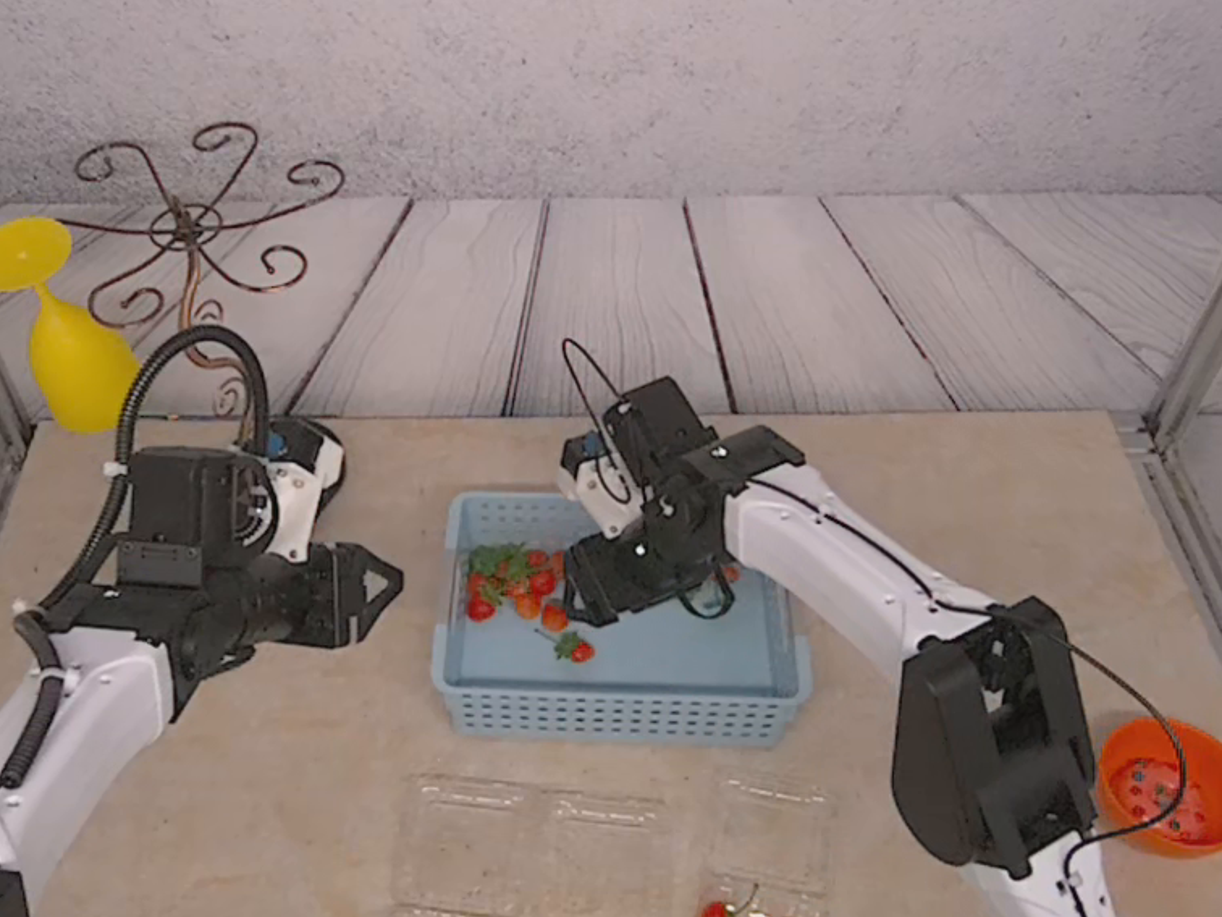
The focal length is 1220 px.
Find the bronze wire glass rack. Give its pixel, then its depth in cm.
(193, 230), 93.9 cm
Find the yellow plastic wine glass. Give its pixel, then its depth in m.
(71, 356), 0.954 m
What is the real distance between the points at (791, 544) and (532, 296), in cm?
50.7
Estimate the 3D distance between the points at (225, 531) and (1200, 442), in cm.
99.3
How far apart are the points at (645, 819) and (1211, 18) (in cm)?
76.5
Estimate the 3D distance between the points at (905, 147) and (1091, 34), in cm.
16.0
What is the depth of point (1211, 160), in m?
1.049
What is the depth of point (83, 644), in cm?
61.2
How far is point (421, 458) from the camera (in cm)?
122.4
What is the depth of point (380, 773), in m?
0.986
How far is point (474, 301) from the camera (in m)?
1.158
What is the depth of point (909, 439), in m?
1.235
